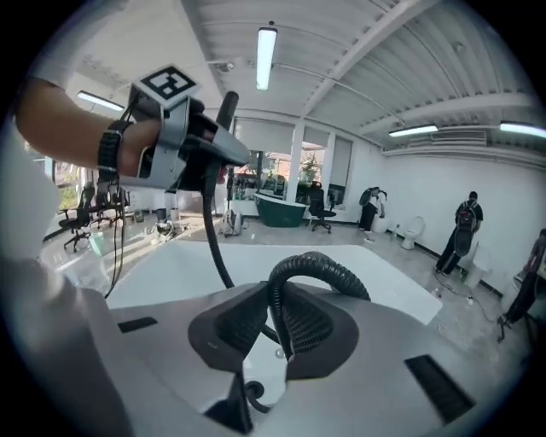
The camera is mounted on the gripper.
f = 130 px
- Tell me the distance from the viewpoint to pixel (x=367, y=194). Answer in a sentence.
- The camera is 3.13 meters from pixel (x=367, y=194).
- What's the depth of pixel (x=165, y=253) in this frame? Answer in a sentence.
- It's about 0.63 meters away.
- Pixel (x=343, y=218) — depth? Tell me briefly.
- About 3.67 meters.
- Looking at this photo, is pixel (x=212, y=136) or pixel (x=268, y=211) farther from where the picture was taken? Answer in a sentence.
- Pixel (x=268, y=211) is the more distant one.
